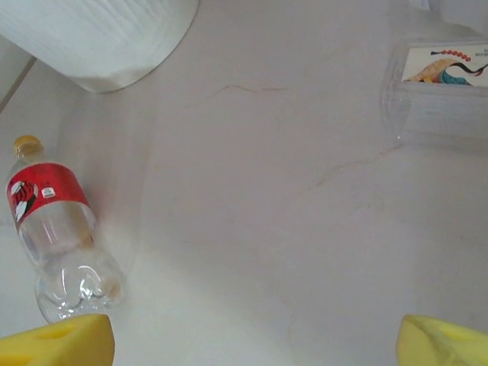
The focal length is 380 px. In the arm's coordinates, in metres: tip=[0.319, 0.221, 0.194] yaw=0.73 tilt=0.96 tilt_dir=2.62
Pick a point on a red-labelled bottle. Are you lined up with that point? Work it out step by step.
Red-labelled bottle: pixel (56, 225)
Going straight down, the gripper lands at: (369, 356)
Offset right in the picture: about -0.255 m
Offset up in the picture: about 0.111 m
Picture right, in the arm's axes = (cos(yaw), sin(yaw)) = (cos(0.73), sin(0.73)) = (0.745, 0.667)
Picture up, in the arm's axes = (-sin(yaw), cos(yaw)) = (-0.667, 0.745)
Move = offset right * picture right + offset up * picture up = -0.255 * (0.745, 0.667) + 0.111 * (-0.667, 0.745) = (-0.264, -0.087) m
New position = tip + move = (0.319, 0.221) + (-0.264, -0.087) = (0.055, 0.134) m
Distance to move = sqrt((-0.264)^2 + (-0.087)^2) = 0.278 m
Lined up (within 0.02 m)? 0.278 >= 0.02, so no
